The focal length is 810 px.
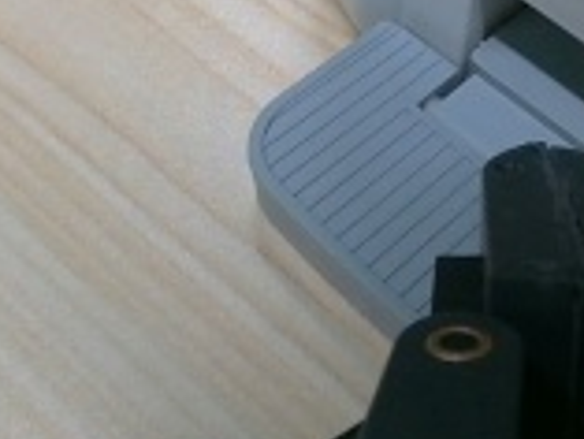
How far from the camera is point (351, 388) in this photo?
11.5 cm

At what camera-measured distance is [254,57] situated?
5.89 inches

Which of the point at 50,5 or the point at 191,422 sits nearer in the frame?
the point at 191,422

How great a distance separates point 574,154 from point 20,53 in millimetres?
100

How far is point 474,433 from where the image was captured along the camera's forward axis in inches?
2.32

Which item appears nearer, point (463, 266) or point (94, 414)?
point (463, 266)

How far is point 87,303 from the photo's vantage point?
0.410 ft

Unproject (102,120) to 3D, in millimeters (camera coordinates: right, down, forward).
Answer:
(-30, -17, 143)

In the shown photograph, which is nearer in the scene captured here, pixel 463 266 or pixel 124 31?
pixel 463 266

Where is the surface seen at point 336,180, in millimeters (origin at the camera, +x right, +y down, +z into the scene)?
(7, -6, 120)

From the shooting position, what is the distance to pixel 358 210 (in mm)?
117

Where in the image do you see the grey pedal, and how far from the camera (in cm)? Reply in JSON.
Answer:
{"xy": [358, 172], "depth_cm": 12.0}

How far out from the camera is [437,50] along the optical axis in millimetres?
131

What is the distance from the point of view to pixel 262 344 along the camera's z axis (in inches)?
4.71

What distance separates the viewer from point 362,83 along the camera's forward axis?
0.420 feet

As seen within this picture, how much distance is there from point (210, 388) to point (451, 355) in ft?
0.178

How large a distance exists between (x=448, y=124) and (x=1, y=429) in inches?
2.88
